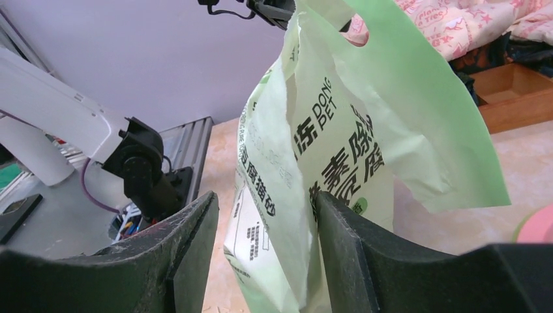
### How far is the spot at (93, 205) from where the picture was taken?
55.5 centimeters

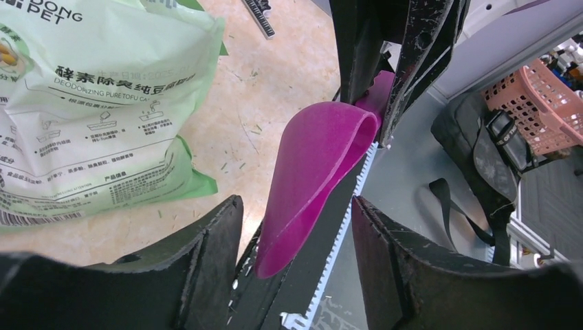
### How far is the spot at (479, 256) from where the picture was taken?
63.3 centimeters

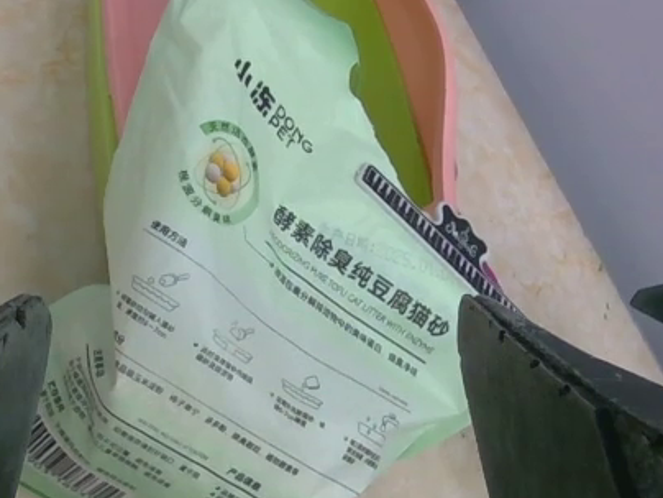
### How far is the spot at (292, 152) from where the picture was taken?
37.1 centimeters

